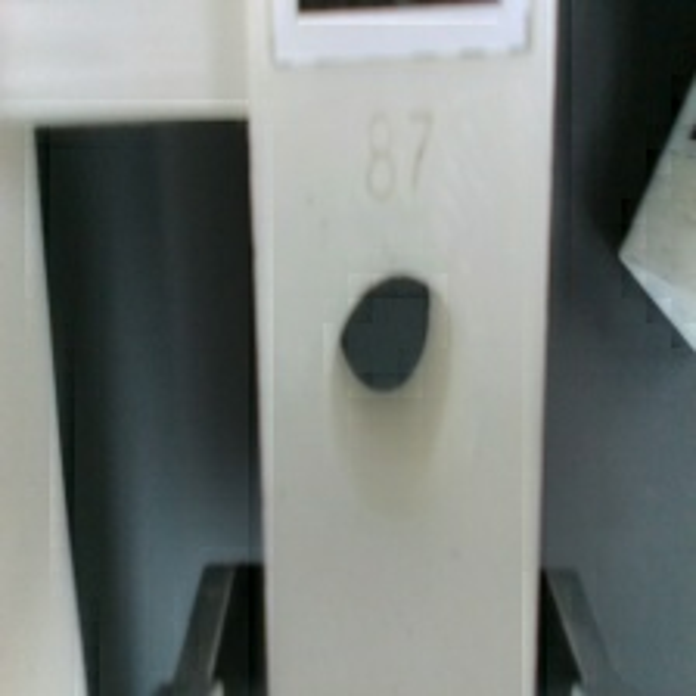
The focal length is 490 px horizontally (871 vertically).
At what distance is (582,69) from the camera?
0.12 metres

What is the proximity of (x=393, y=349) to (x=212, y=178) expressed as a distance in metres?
0.05

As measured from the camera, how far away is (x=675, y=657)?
136 mm

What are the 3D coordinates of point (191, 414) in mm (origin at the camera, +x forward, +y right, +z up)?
(128, -42, -11)

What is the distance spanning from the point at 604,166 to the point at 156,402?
11.7 cm

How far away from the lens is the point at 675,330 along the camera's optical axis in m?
0.12

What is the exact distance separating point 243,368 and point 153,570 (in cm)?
4.1

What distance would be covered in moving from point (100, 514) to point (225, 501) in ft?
0.11

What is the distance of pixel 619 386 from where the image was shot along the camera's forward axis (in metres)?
0.13

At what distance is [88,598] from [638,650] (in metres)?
0.15

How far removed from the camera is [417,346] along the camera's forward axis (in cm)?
12.4

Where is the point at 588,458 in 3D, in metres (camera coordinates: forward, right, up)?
(0.128, 0.061, -0.017)

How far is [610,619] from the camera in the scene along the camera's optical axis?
13.4 cm

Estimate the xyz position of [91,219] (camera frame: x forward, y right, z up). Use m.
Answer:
(0.123, -0.065, 0.017)

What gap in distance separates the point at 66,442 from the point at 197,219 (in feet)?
0.16

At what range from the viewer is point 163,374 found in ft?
0.42

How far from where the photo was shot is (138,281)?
12.5 centimetres

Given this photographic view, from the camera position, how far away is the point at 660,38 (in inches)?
4.55
